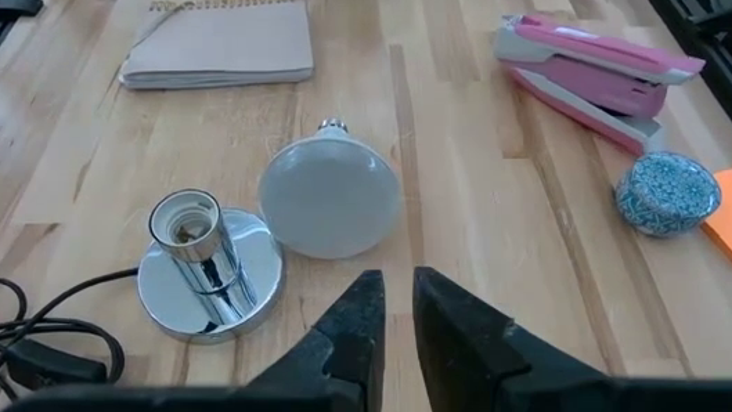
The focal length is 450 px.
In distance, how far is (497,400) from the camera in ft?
0.199

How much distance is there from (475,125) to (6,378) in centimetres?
38.8

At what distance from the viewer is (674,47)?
1.563 feet

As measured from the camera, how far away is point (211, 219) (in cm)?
25.7

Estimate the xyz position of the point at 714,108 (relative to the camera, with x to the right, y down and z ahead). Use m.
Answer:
(0.319, -0.089, 0.426)

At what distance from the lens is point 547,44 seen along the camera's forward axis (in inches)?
14.79

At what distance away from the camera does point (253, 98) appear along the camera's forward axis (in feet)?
1.376

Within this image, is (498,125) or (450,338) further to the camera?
(498,125)

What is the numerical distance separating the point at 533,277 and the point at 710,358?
114 millimetres

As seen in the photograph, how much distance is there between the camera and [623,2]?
524mm

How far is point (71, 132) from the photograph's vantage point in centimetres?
39.0

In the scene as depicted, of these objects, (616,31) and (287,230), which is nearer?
(287,230)

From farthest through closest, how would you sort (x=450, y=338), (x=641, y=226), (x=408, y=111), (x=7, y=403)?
1. (x=408, y=111)
2. (x=641, y=226)
3. (x=7, y=403)
4. (x=450, y=338)

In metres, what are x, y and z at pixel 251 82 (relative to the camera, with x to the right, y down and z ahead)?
(-0.109, -0.117, 0.433)

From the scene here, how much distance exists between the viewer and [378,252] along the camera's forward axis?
327mm

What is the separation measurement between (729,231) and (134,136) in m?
0.478

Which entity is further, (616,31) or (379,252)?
(616,31)

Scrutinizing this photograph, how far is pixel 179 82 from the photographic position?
1.392 feet

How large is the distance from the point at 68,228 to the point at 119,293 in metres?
0.075

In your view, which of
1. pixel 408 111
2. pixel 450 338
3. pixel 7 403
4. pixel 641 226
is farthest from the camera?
pixel 408 111

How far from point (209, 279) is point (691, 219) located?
324 mm

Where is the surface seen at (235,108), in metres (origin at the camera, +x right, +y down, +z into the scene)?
(-0.118, -0.088, 0.412)

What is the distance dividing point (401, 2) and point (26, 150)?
408 mm
